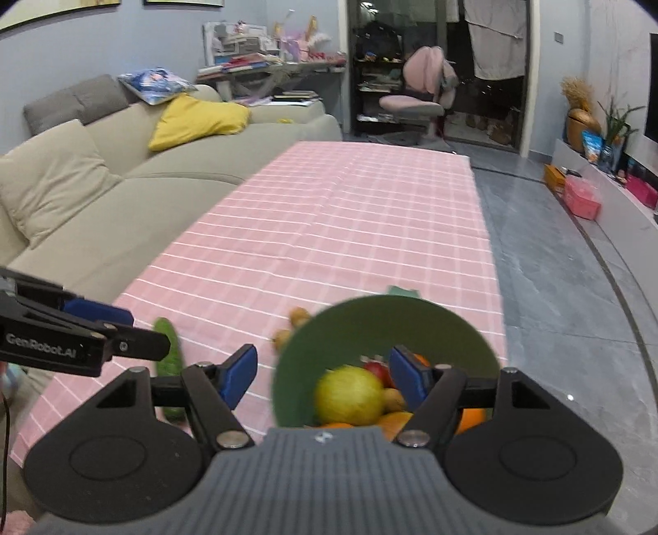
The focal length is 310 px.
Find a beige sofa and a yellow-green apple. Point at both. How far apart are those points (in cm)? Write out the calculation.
Beige sofa: at (144, 212), depth ≈ 68.4 cm
Yellow-green apple: at (350, 395), depth ≈ 24.3 cm
Gap across the image ≈ 55.3 cm
Depth gap = 68.4 - 24.3 = 44.1 cm
Total distance = sqrt(gap across the image^2 + depth gap^2) = sqrt(55.3^2 + 44.1^2) = 70.7 cm
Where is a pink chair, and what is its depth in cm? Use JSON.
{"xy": [420, 103], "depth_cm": 182.7}
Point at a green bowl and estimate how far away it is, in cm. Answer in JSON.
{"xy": [370, 307], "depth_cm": 30.9}
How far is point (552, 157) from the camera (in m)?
2.145
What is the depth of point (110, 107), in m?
0.975
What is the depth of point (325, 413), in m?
0.243
